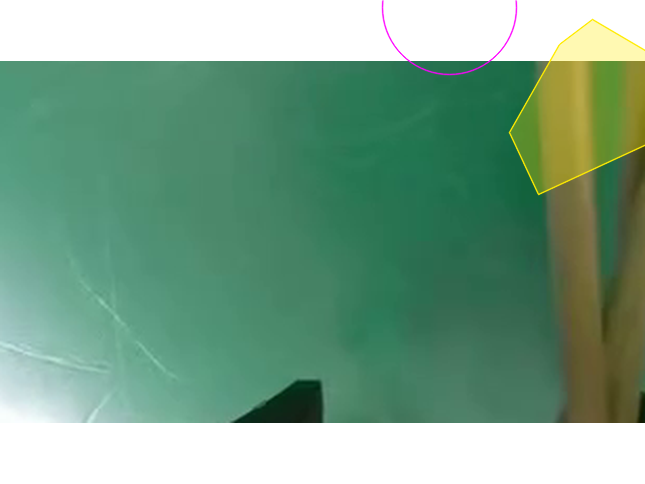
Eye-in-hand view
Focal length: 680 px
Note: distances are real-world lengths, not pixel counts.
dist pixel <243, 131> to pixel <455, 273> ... 3.8 cm
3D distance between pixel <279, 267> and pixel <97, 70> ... 4.0 cm
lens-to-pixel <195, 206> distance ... 11.1 cm
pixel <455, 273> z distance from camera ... 10.2 cm
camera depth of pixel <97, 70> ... 10.7 cm
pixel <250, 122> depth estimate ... 10.2 cm
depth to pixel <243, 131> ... 10.3 cm
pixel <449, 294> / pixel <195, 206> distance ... 4.2 cm
